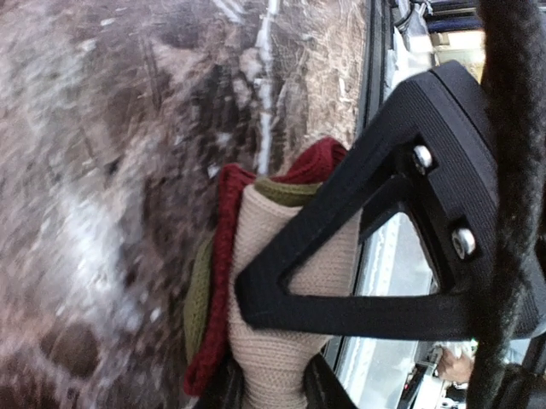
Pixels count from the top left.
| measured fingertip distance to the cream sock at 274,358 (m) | 0.024 |
